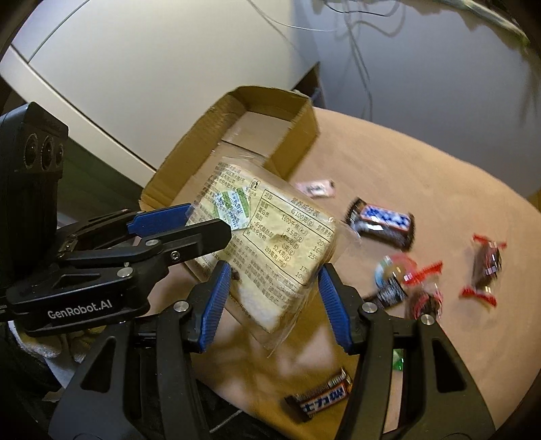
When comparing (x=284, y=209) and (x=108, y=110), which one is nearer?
(x=284, y=209)

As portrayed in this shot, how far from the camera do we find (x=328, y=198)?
9.57 inches

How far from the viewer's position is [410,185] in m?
0.210

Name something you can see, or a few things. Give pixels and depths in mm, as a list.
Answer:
- dark chocolate bar (382, 222): 192 mm
- tan tablecloth (423, 176): 207 mm
- pink sachet (316, 188): 250 mm

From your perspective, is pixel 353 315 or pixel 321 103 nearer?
pixel 353 315

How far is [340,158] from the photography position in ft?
0.840

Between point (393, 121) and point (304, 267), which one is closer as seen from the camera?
point (304, 267)

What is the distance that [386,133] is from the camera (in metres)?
0.246

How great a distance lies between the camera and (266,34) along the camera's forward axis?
37.6 centimetres

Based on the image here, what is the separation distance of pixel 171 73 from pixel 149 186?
208 mm

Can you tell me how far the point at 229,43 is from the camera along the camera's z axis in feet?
1.074

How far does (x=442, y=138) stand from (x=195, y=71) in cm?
75.9

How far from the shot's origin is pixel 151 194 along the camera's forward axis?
30.0 centimetres

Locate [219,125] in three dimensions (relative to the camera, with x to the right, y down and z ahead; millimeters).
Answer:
(-90, -155, 336)

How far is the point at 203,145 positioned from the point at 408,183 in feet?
1.043

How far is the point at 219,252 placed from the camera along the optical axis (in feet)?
0.437

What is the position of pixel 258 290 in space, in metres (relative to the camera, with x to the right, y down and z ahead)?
(-0.007, 0.044, 0.114)

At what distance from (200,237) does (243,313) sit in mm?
56
